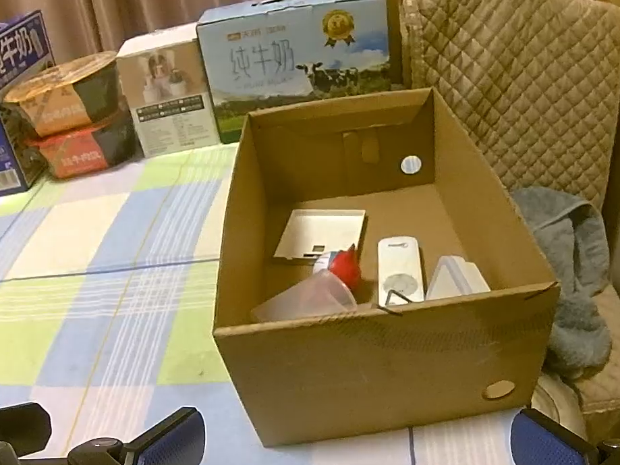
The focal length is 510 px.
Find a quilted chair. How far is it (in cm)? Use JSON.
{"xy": [529, 96], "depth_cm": 82.3}
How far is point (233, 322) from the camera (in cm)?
34.1
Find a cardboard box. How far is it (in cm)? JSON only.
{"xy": [380, 366], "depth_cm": 31.9}
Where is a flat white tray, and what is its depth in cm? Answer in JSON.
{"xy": [321, 235], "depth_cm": 55.4}
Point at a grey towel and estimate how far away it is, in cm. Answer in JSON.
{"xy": [576, 272], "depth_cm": 89.9}
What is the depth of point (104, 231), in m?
0.62
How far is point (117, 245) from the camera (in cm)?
59.3
